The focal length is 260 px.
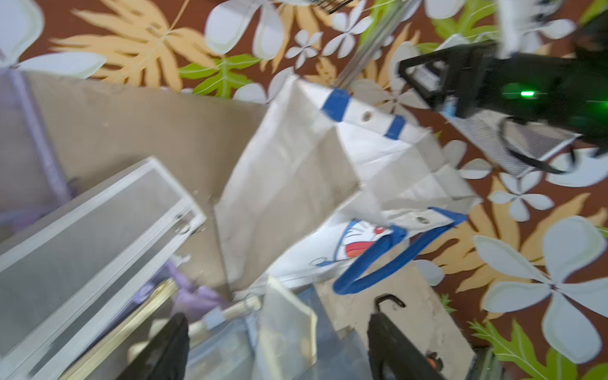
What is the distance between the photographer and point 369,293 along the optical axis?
0.51 meters

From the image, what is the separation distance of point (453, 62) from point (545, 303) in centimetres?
56.1

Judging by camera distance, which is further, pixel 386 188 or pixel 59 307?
pixel 386 188

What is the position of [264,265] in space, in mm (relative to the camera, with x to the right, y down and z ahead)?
(-50, 85, 311)

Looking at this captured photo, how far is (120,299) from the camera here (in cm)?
24.4

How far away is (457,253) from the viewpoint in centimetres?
67.9

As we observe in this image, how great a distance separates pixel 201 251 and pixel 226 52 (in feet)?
1.27

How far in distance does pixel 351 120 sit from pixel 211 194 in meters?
0.24

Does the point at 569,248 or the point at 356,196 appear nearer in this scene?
the point at 356,196

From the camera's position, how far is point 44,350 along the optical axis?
0.632 feet

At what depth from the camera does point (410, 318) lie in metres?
0.55

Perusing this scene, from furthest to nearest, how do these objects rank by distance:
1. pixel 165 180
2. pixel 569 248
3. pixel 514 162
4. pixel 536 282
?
1. pixel 536 282
2. pixel 569 248
3. pixel 514 162
4. pixel 165 180

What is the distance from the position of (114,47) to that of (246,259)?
15.34 inches

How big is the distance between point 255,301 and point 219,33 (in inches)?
17.77

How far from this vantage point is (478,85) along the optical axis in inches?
11.11

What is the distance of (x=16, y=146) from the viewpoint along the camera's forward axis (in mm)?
272

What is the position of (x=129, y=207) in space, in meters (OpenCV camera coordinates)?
(-0.198, 0.019, 0.277)

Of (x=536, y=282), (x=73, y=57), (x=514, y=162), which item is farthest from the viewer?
(x=536, y=282)

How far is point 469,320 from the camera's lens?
680 mm

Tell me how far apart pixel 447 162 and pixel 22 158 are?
572 mm

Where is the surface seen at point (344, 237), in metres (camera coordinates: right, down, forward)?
(0.049, 0.056, 0.340)

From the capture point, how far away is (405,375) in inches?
2.95

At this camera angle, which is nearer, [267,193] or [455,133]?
[267,193]
